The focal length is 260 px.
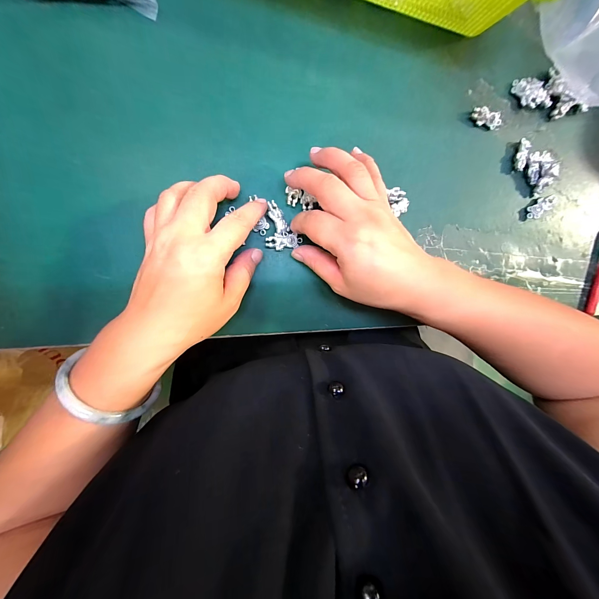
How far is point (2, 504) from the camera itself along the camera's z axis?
0.176 meters

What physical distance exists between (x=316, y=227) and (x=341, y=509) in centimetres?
16.8

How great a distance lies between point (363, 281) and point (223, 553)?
166 millimetres

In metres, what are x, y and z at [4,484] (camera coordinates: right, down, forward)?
(-0.201, 0.126, 0.179)

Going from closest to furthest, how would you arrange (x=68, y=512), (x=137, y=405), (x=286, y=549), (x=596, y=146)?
1. (x=286, y=549)
2. (x=68, y=512)
3. (x=137, y=405)
4. (x=596, y=146)

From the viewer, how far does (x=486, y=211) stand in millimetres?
276

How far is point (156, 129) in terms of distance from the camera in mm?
217

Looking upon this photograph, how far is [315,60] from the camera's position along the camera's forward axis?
0.769 feet

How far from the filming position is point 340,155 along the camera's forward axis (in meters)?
0.197

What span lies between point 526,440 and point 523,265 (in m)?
0.211

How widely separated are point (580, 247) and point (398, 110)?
25.6cm

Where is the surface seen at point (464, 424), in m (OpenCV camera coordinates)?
(0.096, 0.073, 0.154)

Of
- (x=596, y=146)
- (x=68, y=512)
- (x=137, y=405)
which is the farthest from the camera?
(x=596, y=146)

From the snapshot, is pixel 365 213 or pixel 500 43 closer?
pixel 365 213

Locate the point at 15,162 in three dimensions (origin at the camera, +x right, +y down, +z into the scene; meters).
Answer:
(-0.222, -0.107, 0.205)

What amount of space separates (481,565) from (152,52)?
1.250ft

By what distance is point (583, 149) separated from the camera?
0.280 meters

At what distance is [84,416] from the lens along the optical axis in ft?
0.575

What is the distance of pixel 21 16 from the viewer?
0.651ft

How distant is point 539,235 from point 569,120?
0.117m

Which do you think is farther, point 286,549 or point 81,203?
point 81,203

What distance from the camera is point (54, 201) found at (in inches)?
8.38
